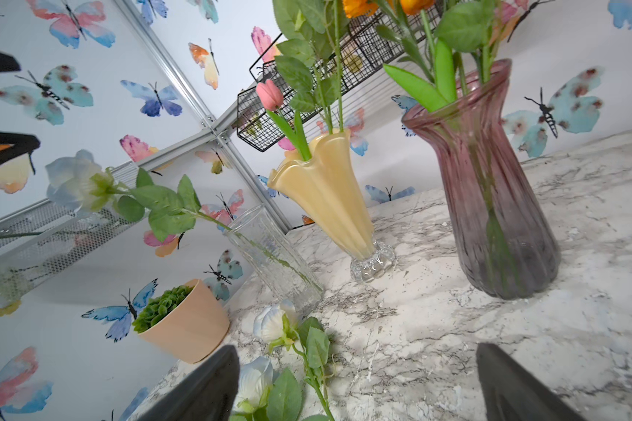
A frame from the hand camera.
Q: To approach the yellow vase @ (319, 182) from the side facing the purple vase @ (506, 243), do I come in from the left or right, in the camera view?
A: Right.
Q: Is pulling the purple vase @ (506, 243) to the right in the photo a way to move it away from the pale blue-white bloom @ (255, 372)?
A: Yes.
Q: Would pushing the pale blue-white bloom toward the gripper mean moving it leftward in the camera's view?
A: No.
